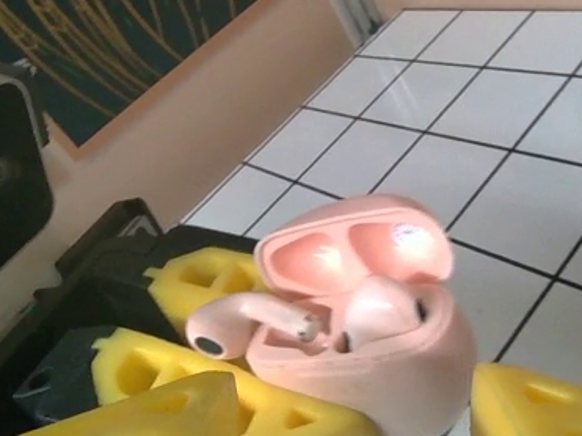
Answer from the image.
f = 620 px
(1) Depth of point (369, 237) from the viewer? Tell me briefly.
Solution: About 13.2 cm from the camera.
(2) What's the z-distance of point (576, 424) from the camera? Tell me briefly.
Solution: Maybe 7.0 cm.
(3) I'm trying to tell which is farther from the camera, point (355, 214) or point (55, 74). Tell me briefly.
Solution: Point (55, 74) lies farther out.
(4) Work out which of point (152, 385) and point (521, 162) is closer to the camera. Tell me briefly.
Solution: Point (152, 385) sits closer.
